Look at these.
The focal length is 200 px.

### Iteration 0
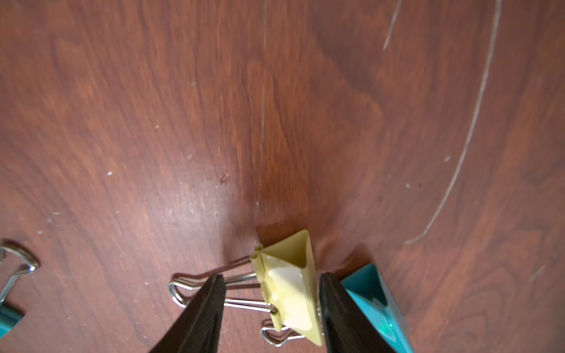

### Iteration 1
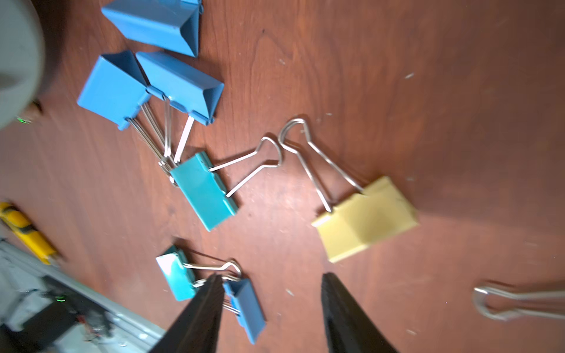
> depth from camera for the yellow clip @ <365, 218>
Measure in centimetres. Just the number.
11.1
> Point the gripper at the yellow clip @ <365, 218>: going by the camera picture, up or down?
up
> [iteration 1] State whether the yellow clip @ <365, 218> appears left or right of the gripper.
right
